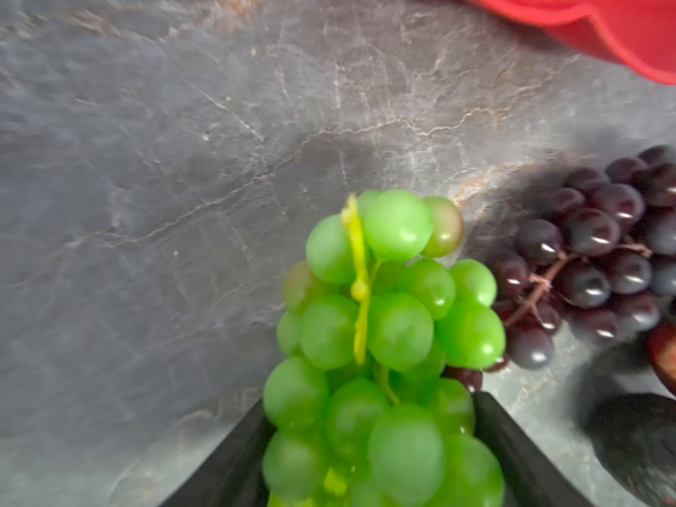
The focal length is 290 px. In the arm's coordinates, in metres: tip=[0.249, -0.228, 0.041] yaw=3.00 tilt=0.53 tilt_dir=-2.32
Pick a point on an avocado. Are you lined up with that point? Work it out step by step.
Avocado: at (666, 449)
Where the gripper would land: (342, 375)
Gap right in the picture ~ 0.143 m
Gap up in the picture ~ -0.036 m
Picture right, in the arm's axes = (cos(yaw), sin(yaw)) = (cos(3.00), sin(3.00)) = (-0.990, 0.141)
Picture up, in the arm's axes = (-sin(yaw), cos(yaw)) = (-0.141, -0.990)
Move = gap right * picture right + gap up * picture up = 0.143 * (-0.990, 0.141) + (-0.036) * (-0.141, -0.990) = (-0.136, 0.056) m
New position = tip + move = (0.249, -0.228) + (-0.136, 0.056) = (0.113, -0.172) m
Length of the move = sqrt((-0.136)**2 + 0.056**2) = 0.147 m
Lined up (within 0.02 m)? 0.147 >= 0.02, so no
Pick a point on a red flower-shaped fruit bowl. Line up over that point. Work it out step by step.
Red flower-shaped fruit bowl: at (672, 39)
Where the gripper would land: (342, 375)
Gap right in the picture ~ 0.126 m
Gap up in the picture ~ 0.129 m
Picture right, in the arm's axes = (cos(yaw), sin(yaw)) = (cos(3.00), sin(3.00)) = (-0.990, 0.141)
Picture up, in the arm's axes = (-sin(yaw), cos(yaw)) = (-0.141, -0.990)
Move = gap right * picture right + gap up * picture up = 0.126 * (-0.990, 0.141) + 0.129 * (-0.141, -0.990) = (-0.143, -0.110) m
New position = tip + move = (0.249, -0.228) + (-0.143, -0.110) = (0.106, -0.338) m
Length of the move = sqrt((-0.143)**2 + (-0.110)**2) = 0.180 m
Lined up before moving (within 0.02 m)? 0.180 >= 0.02, so no
